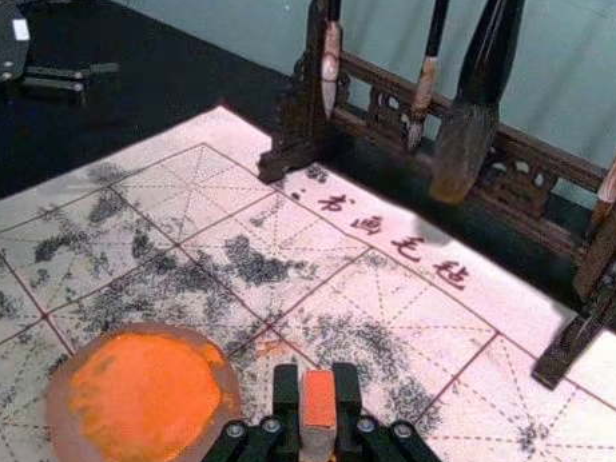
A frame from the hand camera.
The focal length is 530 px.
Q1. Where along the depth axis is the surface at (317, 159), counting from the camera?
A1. 460 millimetres

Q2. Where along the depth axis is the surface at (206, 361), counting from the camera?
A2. 284 millimetres

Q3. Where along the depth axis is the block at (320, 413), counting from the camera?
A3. 150 millimetres

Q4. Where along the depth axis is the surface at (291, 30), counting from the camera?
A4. 567 millimetres

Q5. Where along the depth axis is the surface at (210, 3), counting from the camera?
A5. 640 millimetres

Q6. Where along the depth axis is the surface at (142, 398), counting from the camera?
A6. 266 millimetres

